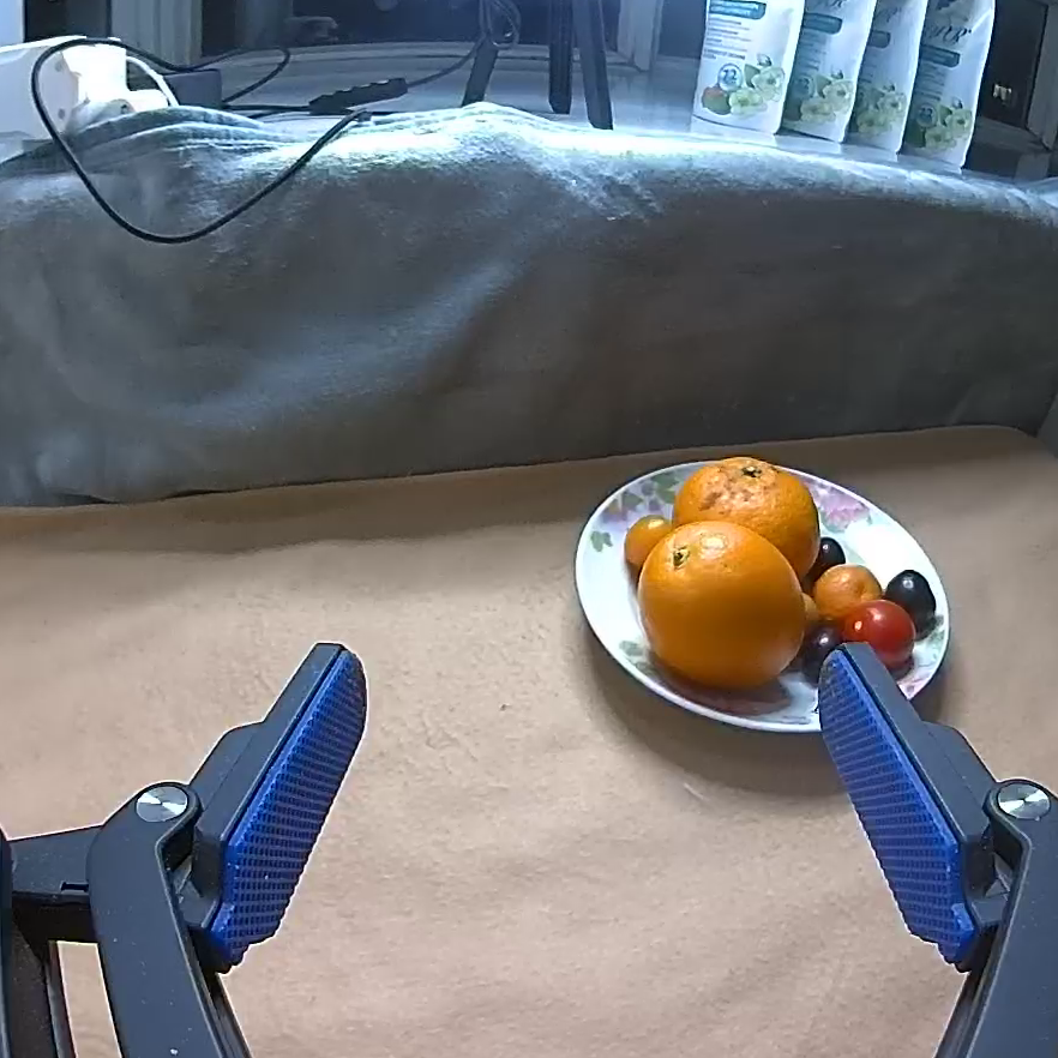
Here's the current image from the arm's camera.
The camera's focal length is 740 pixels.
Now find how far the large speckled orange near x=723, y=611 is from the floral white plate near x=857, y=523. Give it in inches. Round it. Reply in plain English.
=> The large speckled orange near x=723, y=611 lies at a distance from the floral white plate near x=857, y=523 of about 6 inches.
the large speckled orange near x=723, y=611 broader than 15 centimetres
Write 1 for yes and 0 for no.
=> 0
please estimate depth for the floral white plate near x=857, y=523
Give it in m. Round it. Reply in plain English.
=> The camera sees the floral white plate near x=857, y=523 at a depth of 0.38 metres.
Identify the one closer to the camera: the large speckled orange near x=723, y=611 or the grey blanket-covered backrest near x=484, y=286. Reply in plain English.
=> Between the large speckled orange near x=723, y=611 and the grey blanket-covered backrest near x=484, y=286, the one more in the foreground is the large speckled orange.
